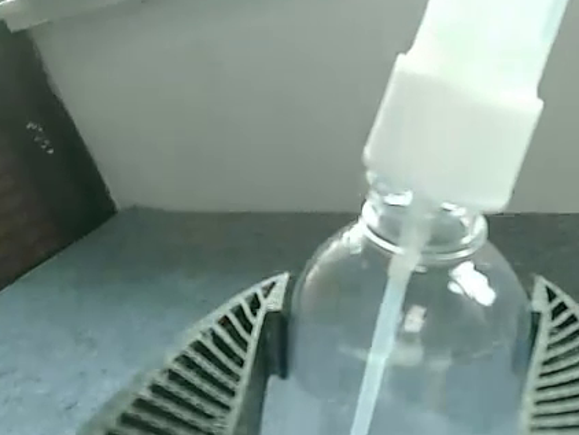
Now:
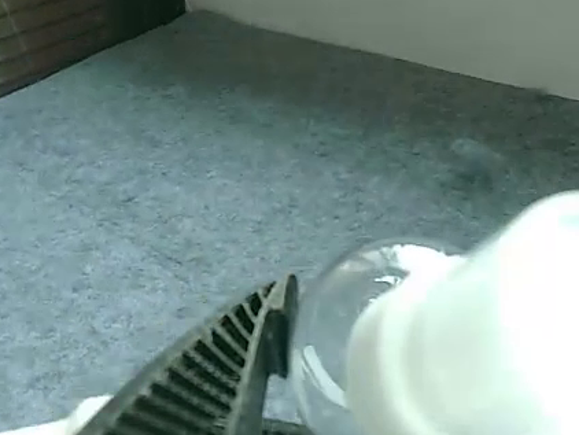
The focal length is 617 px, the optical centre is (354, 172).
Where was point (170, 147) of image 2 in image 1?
[109, 344]
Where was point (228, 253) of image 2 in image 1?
out of view
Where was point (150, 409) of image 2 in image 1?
on the gripper
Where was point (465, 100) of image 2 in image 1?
hidden
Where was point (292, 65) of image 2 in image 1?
[225, 237]
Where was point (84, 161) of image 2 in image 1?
[21, 379]
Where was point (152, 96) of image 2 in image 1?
[89, 298]
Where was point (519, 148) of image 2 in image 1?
hidden
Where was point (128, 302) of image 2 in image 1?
out of view
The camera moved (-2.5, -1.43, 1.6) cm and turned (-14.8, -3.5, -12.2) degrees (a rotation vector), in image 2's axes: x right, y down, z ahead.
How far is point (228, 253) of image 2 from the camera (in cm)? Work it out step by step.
Same point in image 1: out of view, so can't triangulate
Depth by eye ≈ 39.1 cm
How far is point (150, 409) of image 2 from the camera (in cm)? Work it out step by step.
Same point in image 1: it moves with the camera, so can't triangulate
Depth by eye ≈ 8.5 cm
